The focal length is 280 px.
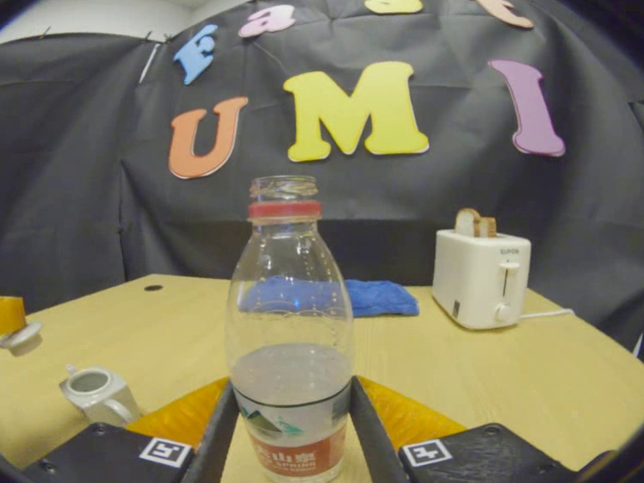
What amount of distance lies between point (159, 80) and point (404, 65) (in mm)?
1106

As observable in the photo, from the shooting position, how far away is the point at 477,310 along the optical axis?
382 millimetres

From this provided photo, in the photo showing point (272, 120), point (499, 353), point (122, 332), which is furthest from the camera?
point (272, 120)

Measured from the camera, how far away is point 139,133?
92.8 cm

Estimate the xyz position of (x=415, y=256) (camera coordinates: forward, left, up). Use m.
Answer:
(0.630, -0.224, -0.039)

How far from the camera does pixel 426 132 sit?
583mm

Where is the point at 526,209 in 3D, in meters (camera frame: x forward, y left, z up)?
(0.518, -0.488, 0.095)

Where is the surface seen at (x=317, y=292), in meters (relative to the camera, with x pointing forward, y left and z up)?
(0.104, 0.002, -0.022)

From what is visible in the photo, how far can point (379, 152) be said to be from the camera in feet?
2.049

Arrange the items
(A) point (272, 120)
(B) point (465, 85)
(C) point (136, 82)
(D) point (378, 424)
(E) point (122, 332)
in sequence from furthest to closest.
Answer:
1. (C) point (136, 82)
2. (A) point (272, 120)
3. (B) point (465, 85)
4. (E) point (122, 332)
5. (D) point (378, 424)

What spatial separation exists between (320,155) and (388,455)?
693 millimetres

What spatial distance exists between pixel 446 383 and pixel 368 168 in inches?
21.27

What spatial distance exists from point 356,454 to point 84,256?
1148mm

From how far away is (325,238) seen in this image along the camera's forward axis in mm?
676

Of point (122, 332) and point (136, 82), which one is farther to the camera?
point (136, 82)

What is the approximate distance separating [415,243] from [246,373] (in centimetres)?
58.3

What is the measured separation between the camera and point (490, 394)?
0.698ft

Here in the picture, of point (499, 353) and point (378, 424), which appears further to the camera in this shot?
point (499, 353)

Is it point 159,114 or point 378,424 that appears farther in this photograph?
point 159,114

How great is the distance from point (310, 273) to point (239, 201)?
69.4 cm

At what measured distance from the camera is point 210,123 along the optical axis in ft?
2.634

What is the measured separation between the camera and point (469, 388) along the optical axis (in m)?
0.232

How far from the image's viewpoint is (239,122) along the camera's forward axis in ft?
2.494
